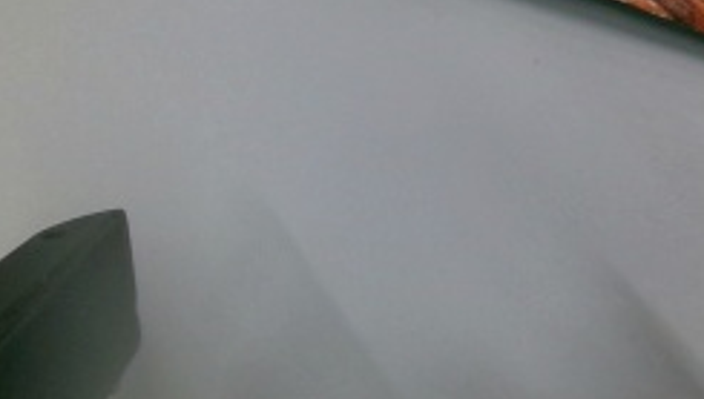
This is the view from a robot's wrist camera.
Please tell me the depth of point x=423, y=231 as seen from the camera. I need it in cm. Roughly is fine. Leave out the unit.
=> 12
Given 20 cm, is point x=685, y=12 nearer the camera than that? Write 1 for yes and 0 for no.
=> 1
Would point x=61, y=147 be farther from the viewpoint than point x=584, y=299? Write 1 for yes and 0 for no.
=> 1
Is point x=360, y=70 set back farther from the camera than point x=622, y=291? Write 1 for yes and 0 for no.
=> 1
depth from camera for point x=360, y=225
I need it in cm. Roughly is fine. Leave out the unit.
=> 12
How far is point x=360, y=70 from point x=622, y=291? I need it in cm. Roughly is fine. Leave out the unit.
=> 7
